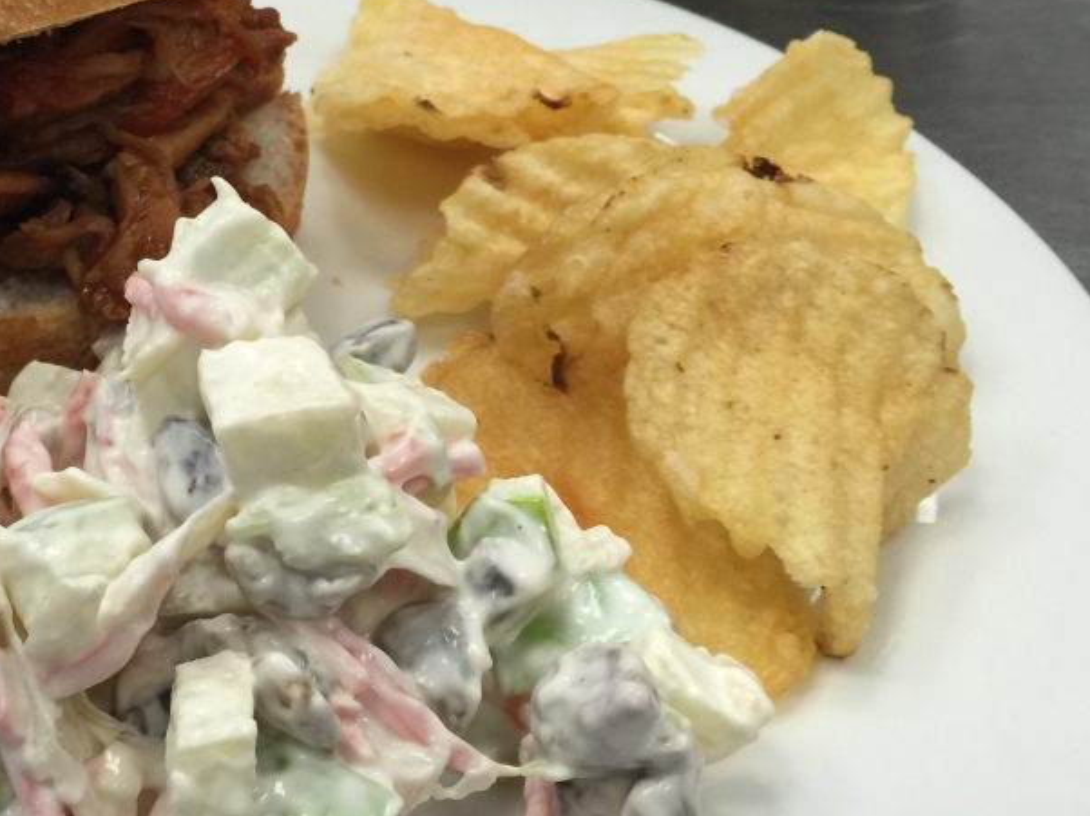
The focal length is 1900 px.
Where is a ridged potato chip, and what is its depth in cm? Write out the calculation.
Location: (669, 237)
Edges: (498, 292), (906, 234)
Apparent size = √((906 − 498)² + (292 − 234)²) = 412 px
True size ≈ 5.6 cm
Distance = focal length × true size / apparent size = 1900 × 5.6 / 412 = 25.8 cm
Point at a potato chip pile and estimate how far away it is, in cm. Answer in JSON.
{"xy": [685, 312], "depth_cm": 24.5}
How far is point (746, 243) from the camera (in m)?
0.250
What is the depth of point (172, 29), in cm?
27.2
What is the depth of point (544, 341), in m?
0.258
